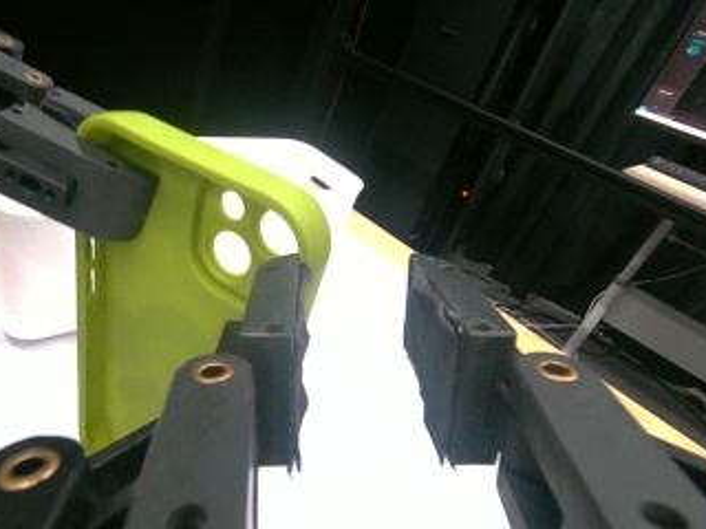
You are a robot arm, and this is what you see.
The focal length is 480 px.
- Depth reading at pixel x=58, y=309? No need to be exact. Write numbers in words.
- one foot
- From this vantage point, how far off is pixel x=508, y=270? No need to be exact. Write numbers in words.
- seven feet
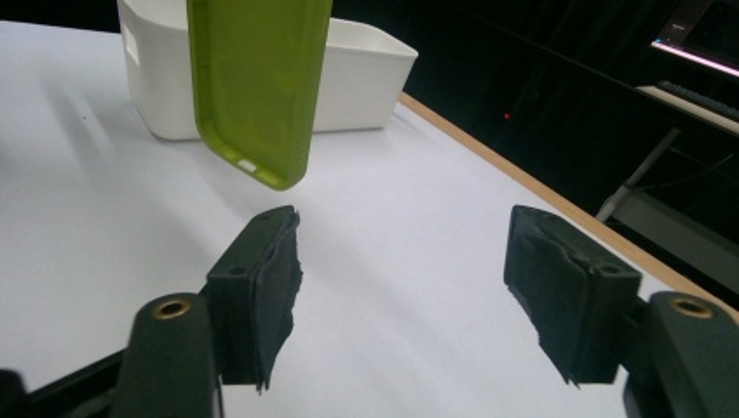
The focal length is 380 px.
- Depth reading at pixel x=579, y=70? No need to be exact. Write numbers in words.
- three feet
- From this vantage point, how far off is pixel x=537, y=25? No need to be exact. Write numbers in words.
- five feet
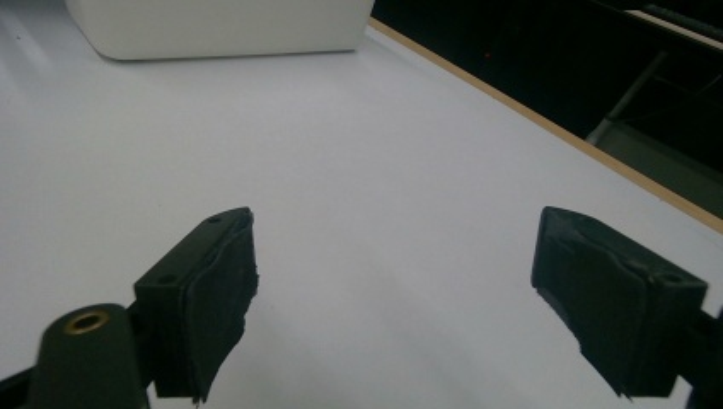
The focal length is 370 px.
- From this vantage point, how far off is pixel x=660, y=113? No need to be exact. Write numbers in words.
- five feet
